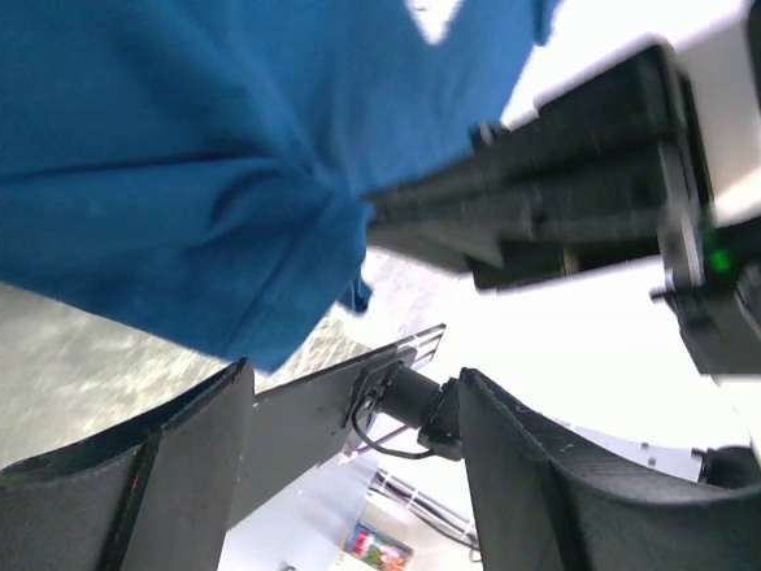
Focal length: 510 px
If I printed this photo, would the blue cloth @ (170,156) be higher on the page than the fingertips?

yes

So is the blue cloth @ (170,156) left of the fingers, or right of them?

left

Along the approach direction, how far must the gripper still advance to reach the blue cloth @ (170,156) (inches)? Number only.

2.9

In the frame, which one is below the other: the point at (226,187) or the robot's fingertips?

the robot's fingertips

